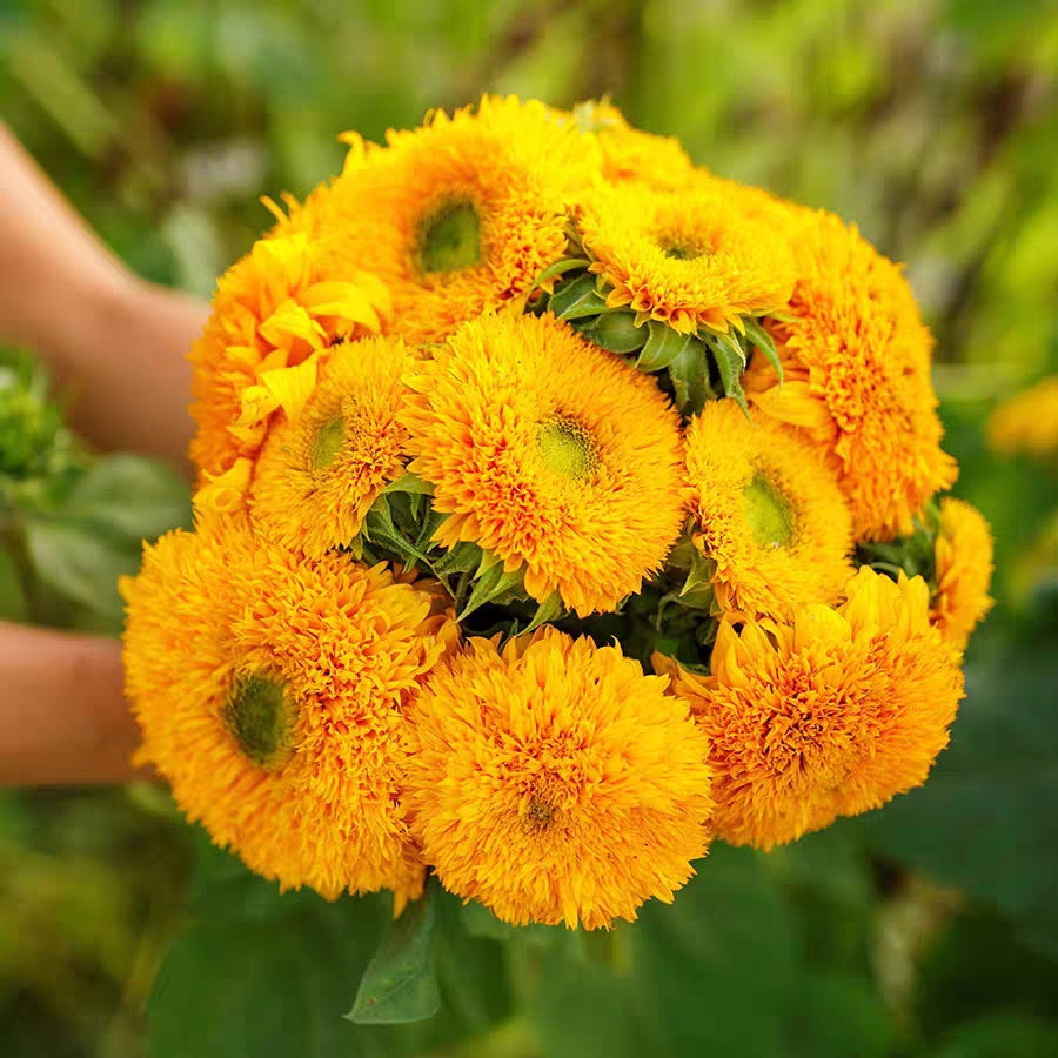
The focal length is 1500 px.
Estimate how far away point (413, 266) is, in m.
0.502
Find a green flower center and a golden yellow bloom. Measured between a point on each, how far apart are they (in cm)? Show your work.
Green flower center: pixel (261, 720), depth ≈ 47.3 cm
Golden yellow bloom: pixel (281, 700), depth ≈ 46.9 cm
Gap in the image plane ≈ 1.0 cm
Depth gap = 47.3 - 46.9 = 0.4 cm
Total distance = √(gap in the image plane² + depth gap²) = √(1.0² + 0.4²) = 1.1 cm
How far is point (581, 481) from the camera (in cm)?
46.1
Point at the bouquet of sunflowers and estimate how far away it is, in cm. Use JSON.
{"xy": [551, 527], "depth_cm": 45.0}
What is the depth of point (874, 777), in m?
0.475
